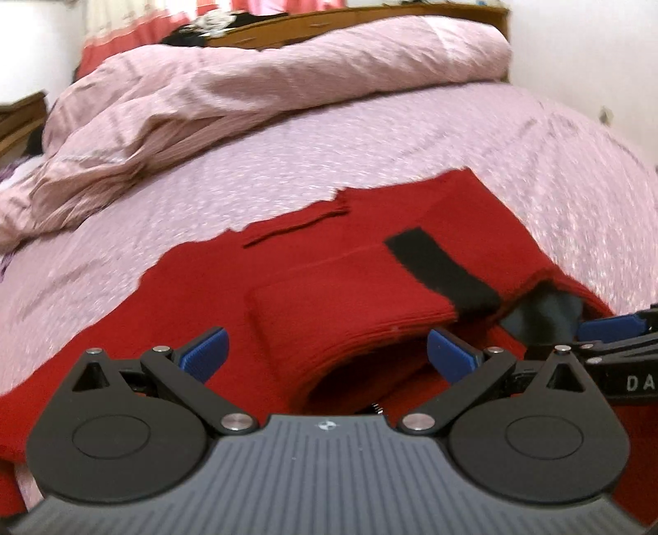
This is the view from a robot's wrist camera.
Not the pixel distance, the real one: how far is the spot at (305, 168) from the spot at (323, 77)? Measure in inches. roughly 11.2 in
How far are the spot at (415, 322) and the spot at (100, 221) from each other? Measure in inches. roughly 23.1 in
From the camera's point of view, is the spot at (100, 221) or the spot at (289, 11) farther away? the spot at (289, 11)
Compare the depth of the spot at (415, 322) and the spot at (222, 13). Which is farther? the spot at (222, 13)
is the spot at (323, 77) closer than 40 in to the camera yes
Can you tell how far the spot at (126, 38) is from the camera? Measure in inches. roughly 60.2 in
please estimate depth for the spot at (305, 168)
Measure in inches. roughly 17.2 in
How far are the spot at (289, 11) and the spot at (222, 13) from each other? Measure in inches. roughly 21.0 in
